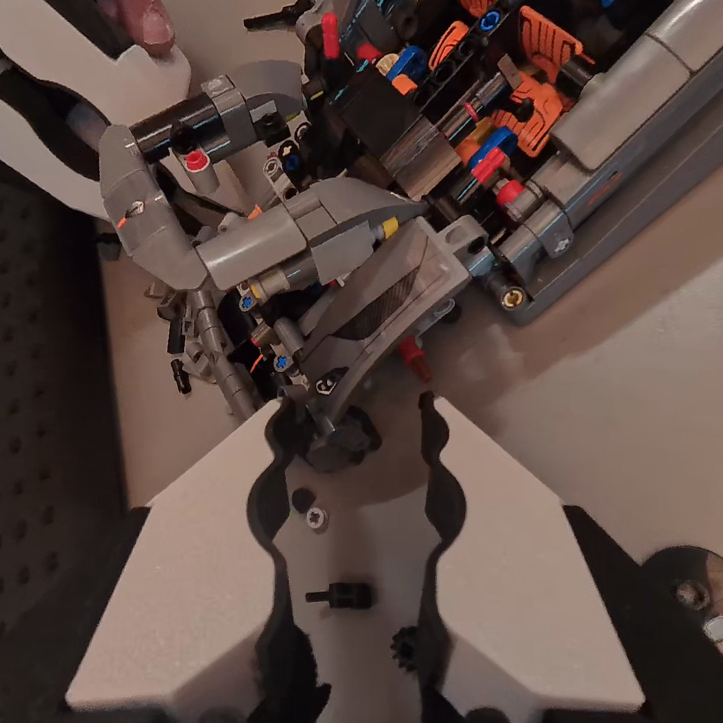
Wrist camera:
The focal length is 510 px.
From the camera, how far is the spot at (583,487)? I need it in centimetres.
The camera is 14.2 centimetres from the spot at (583,487).
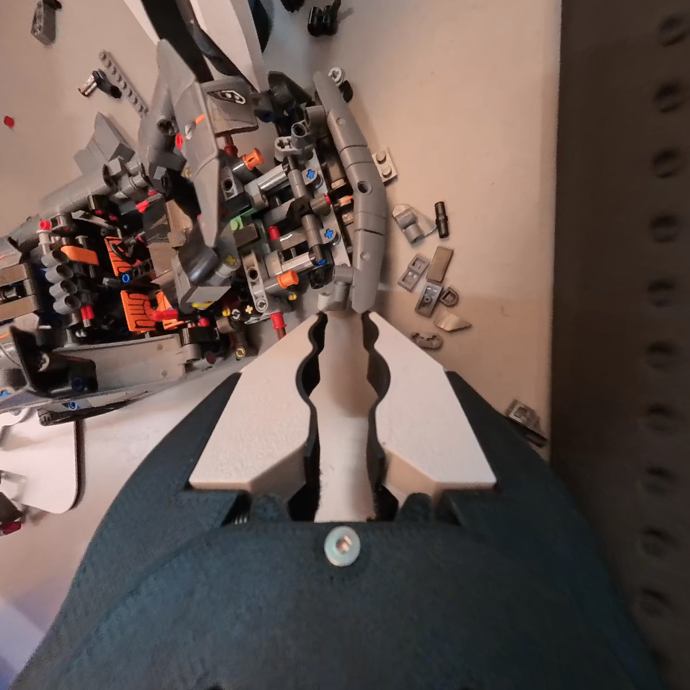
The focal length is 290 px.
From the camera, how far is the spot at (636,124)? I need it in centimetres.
The camera is 10.1 centimetres from the spot at (636,124).
